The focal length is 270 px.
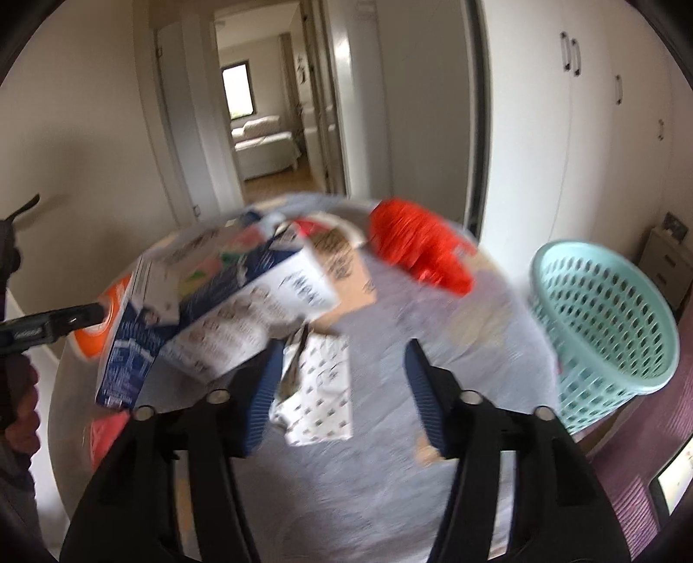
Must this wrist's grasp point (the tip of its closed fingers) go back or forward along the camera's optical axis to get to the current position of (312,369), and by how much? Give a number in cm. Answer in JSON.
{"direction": "forward", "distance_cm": 5.1}

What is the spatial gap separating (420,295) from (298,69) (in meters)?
2.903

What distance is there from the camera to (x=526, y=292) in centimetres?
81.8

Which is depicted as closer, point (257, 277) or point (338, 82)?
point (257, 277)

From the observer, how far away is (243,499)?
11.4 centimetres

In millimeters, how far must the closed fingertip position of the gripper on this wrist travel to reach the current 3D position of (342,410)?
58

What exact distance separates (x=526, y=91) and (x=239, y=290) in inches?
26.66

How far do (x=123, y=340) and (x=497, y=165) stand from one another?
0.662 m

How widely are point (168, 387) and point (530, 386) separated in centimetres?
28.9

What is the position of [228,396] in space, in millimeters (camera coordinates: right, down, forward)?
(-37, 37, 73)

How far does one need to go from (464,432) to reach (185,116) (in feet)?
7.900

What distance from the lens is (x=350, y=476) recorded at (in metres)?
0.127

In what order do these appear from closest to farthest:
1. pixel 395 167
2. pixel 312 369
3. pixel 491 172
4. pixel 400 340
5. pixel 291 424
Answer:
pixel 291 424 < pixel 312 369 < pixel 400 340 < pixel 491 172 < pixel 395 167

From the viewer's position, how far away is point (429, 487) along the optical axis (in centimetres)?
11.4

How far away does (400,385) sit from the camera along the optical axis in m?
0.171

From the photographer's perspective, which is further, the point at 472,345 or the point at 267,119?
the point at 267,119

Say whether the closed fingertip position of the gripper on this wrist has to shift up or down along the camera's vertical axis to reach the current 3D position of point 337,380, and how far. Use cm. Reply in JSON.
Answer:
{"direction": "down", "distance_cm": 3.3}

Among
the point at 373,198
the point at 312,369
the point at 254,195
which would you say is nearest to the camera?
the point at 312,369

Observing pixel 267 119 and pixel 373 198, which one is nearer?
pixel 373 198

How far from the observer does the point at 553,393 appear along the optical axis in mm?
141

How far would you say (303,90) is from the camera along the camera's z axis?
216.3 centimetres

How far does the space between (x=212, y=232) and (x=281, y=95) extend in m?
5.005

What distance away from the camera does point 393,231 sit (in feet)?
0.788

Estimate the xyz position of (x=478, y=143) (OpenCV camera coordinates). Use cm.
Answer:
(29.1, -30.1, 47.7)

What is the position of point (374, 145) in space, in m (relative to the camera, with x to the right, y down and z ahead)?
(0.114, -0.546, 0.971)

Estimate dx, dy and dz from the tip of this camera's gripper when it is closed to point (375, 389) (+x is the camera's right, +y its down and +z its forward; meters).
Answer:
(0.019, 0.038, 0.042)

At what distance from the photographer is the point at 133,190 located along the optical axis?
2.177ft
